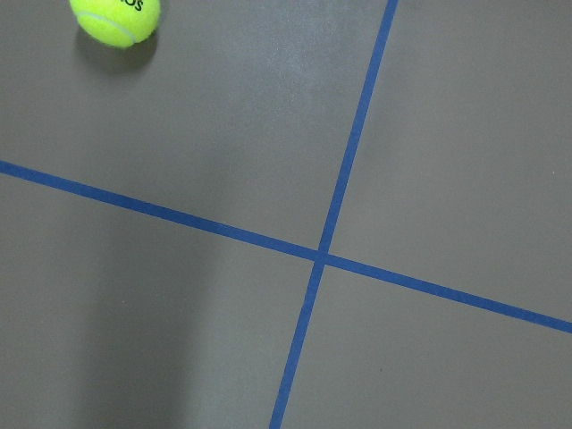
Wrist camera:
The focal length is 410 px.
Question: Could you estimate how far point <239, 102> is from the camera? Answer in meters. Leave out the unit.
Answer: 0.376

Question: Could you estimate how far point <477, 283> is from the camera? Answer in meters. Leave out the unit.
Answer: 0.396

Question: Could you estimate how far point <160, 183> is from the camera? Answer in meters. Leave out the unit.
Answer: 0.365

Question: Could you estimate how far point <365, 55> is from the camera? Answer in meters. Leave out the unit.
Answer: 0.392

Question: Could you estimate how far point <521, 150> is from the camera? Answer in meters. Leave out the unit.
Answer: 0.407

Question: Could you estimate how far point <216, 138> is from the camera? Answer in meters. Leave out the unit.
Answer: 0.372

